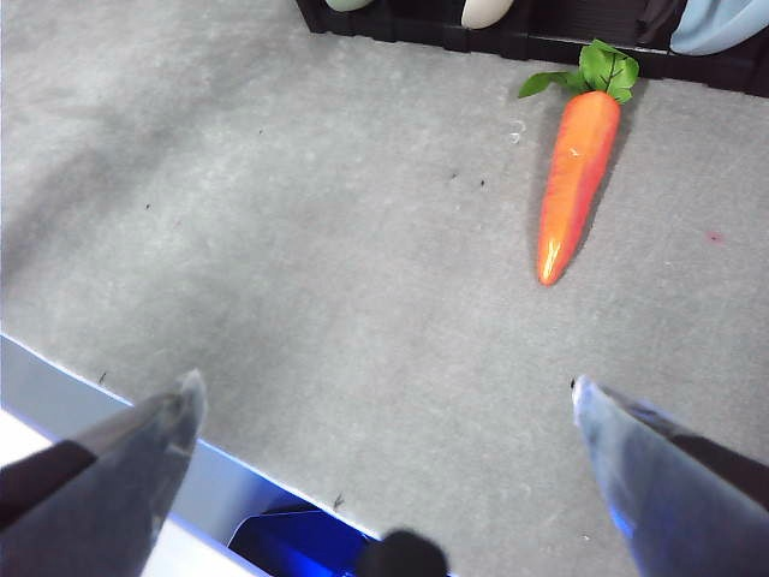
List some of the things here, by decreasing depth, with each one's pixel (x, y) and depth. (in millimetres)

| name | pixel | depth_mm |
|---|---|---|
| black plastic crate | [553, 30] | 439 |
| orange carrot | [590, 120] | 369 |

